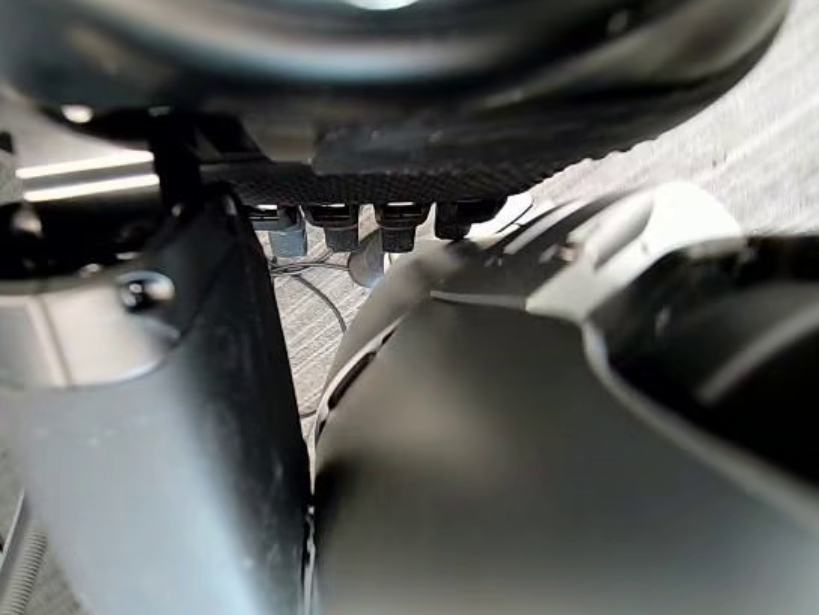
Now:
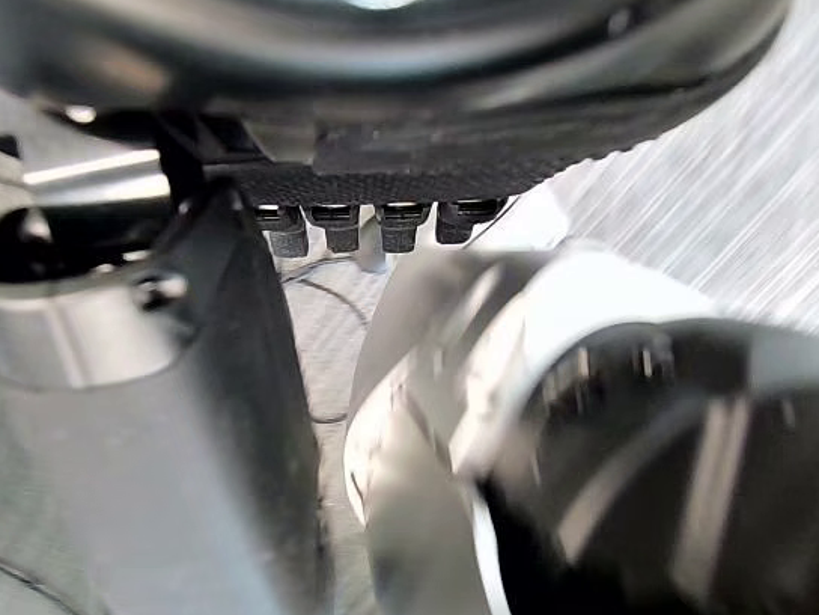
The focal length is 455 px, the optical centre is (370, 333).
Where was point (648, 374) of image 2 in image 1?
moved
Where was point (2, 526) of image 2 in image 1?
out of view
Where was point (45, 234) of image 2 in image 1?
on the gripper
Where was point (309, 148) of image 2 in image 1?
on the gripper
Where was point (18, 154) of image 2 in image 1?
on the gripper
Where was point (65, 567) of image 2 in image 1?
out of view
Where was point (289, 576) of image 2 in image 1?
on the gripper
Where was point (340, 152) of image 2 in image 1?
on the gripper
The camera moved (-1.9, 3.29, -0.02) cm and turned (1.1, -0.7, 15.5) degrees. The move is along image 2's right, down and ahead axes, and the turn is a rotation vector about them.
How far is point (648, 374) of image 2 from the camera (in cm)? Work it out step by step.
Match in image 1: it moved, so can't triangulate
Estimated depth ≈ 8.9 cm
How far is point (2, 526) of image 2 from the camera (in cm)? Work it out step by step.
Match in image 1: out of view, so can't triangulate
Estimated depth ≈ 70.1 cm
